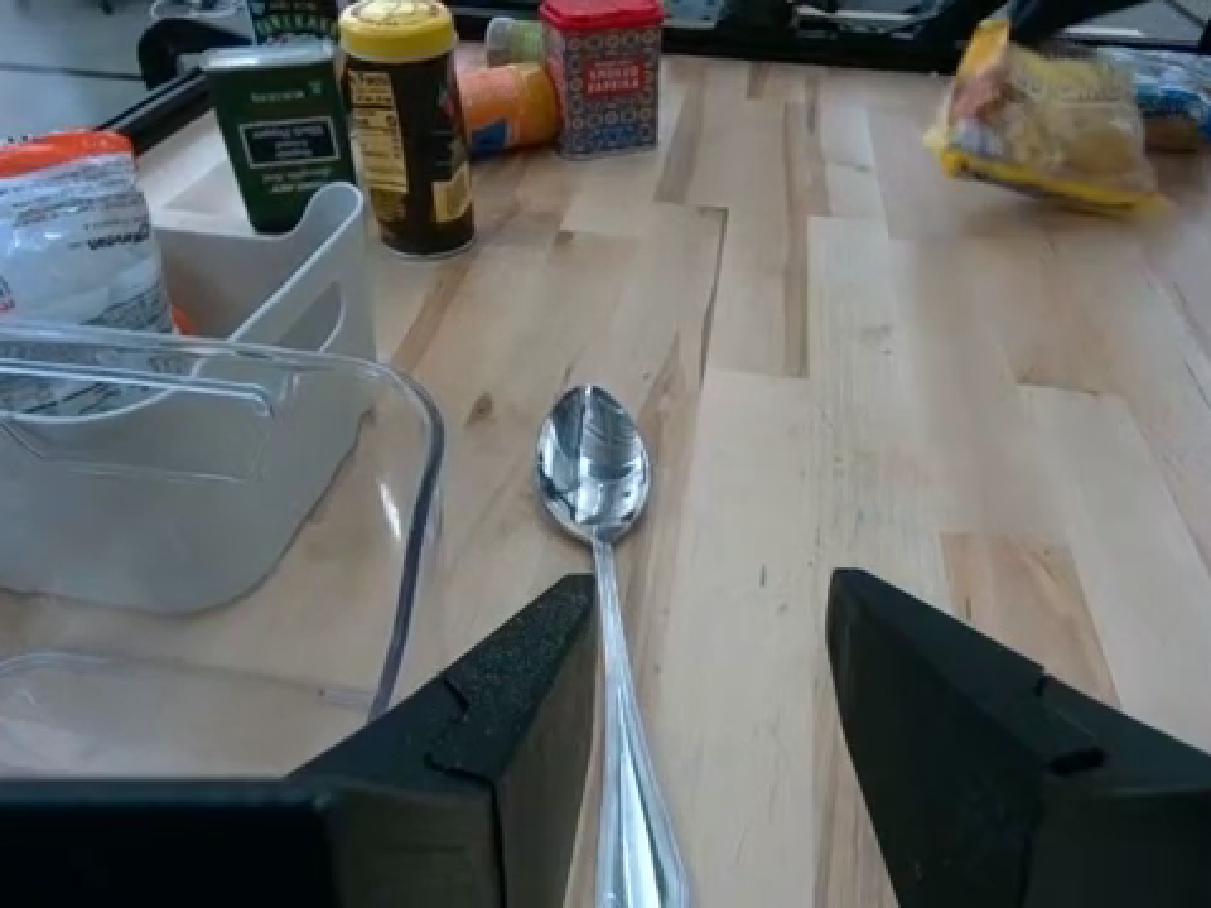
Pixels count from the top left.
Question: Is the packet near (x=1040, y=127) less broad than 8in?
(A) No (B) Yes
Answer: B

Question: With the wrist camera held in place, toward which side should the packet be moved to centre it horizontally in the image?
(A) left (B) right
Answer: A

